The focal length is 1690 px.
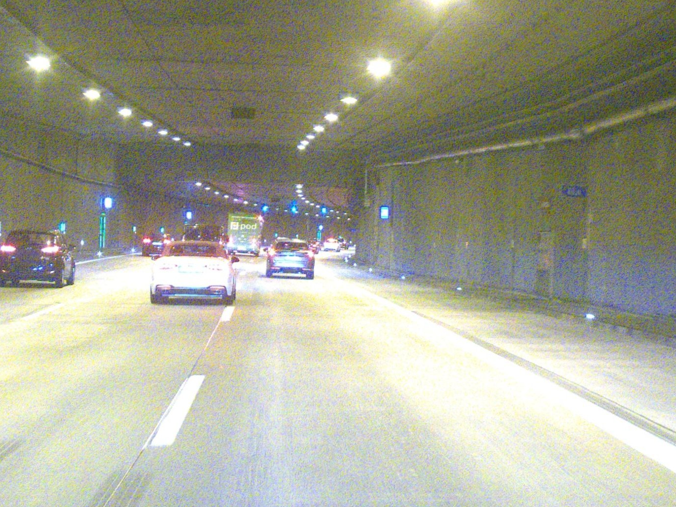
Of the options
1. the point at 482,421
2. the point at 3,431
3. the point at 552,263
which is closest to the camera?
the point at 3,431

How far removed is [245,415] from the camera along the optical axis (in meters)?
14.7

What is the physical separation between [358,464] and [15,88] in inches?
1435

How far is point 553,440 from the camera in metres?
13.1

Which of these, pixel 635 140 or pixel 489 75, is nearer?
pixel 635 140

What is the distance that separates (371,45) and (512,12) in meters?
5.58

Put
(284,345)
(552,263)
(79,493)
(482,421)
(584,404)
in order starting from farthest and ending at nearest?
1. (552,263)
2. (284,345)
3. (584,404)
4. (482,421)
5. (79,493)

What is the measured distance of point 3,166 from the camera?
57636mm

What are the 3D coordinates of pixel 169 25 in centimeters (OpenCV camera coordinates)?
(-283, -380, 2840)

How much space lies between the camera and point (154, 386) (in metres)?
17.4

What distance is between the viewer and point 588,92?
3713 centimetres

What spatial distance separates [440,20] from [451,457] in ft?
50.0

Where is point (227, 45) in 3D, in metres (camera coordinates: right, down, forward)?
(-2.03, -3.78, 30.89)

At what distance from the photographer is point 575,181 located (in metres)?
38.3

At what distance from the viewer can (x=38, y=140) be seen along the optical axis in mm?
65748

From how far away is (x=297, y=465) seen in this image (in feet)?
37.7

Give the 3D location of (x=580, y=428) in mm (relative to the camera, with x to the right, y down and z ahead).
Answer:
(1983, 1424, 13851)

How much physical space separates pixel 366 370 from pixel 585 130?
61.1 feet

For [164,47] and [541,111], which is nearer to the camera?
[164,47]

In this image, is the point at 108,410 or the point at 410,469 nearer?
the point at 410,469

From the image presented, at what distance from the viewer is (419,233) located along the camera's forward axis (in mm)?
79404

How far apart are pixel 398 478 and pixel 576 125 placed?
26.3 metres

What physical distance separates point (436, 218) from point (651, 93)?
42.9 meters
